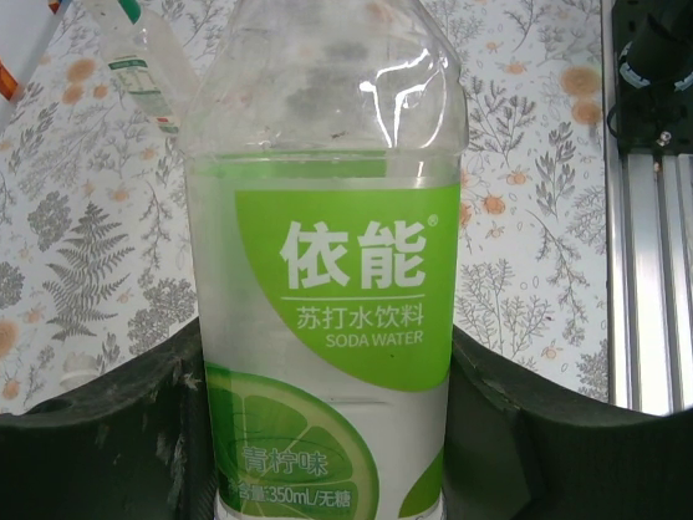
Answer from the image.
Could you work out the distance between the surface at [373, 275] and the green-labelled bottle @ [327, 329]? Around 0.013 meters
distance camera the green-labelled bottle @ [327, 329] Around 0.089 meters
I want to know how far the surface at [468, 386] is from the camera. Around 0.091 meters
Looking at this photo, what's the depth of the surface at [437, 269]? Around 0.091 meters
distance from camera to the surface at [107, 162]? Around 0.553 meters
From where this photo was taken, how far away is the surface at [353, 427]? Around 0.095 meters
